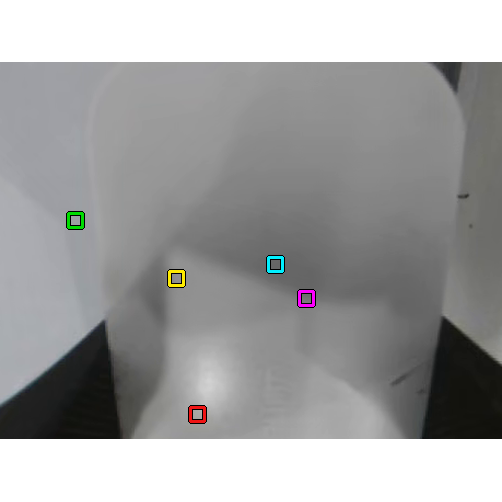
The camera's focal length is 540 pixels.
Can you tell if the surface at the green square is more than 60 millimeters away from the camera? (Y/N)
Y.
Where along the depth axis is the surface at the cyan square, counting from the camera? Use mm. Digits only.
92
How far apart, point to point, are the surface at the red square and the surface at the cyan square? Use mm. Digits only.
34
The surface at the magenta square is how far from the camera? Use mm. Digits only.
94
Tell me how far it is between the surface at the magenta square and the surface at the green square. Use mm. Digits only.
85
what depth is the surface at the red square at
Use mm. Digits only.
104
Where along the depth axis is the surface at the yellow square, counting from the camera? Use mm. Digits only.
94
